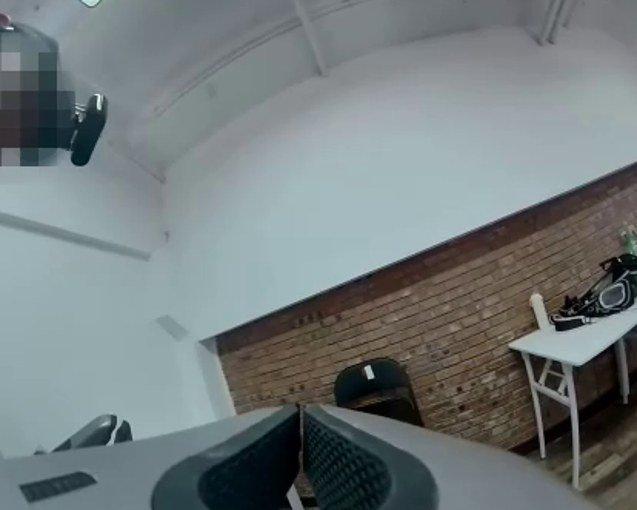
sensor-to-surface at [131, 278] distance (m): 1.2
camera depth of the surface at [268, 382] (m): 1.4
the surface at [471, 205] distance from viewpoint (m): 1.2
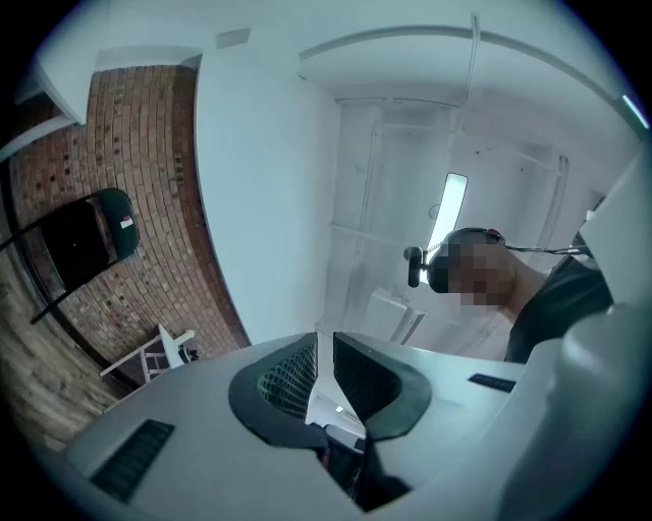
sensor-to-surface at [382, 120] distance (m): 1.4
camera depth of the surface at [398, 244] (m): 1.9
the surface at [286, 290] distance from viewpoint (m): 1.9
